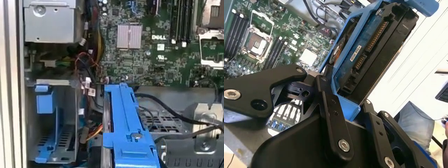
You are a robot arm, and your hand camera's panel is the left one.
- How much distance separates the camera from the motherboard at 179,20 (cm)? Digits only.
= 47.0
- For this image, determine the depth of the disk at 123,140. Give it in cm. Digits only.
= 11.5
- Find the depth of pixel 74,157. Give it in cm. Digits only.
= 36.5
